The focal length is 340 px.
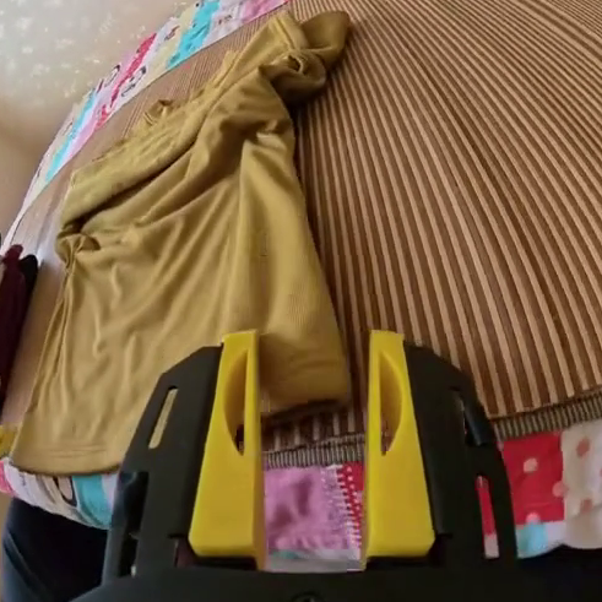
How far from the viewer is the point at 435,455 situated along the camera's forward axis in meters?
0.070

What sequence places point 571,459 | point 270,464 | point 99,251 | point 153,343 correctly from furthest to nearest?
point 99,251 → point 153,343 → point 270,464 → point 571,459

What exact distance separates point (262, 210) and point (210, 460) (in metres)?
0.184

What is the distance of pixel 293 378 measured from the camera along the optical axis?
0.155 m

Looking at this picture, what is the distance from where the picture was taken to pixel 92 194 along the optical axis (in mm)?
424

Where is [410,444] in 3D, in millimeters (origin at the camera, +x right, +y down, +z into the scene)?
(26, 33, 74)

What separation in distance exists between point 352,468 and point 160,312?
7.43 inches

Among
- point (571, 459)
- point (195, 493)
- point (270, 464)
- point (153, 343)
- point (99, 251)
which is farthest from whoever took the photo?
point (99, 251)

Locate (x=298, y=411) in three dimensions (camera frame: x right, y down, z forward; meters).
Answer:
(-0.001, 0.057, 0.172)

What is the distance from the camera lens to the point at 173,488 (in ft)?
0.210

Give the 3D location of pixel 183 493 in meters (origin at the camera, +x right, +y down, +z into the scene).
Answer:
(-0.026, 0.040, 0.063)

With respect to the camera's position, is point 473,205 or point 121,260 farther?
point 121,260

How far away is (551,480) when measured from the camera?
113 mm

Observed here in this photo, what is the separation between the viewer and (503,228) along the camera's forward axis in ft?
0.540

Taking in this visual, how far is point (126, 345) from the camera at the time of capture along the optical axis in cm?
26.6

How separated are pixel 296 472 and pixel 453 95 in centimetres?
28.7

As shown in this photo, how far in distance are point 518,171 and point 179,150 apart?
0.336 metres

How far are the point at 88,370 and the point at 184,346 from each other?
5.47 inches

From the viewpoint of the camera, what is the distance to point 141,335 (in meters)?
0.259

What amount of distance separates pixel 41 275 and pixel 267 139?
0.540m

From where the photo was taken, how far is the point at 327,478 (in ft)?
0.507

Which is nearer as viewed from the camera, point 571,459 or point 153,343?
point 571,459

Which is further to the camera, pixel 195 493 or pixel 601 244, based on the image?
pixel 601 244
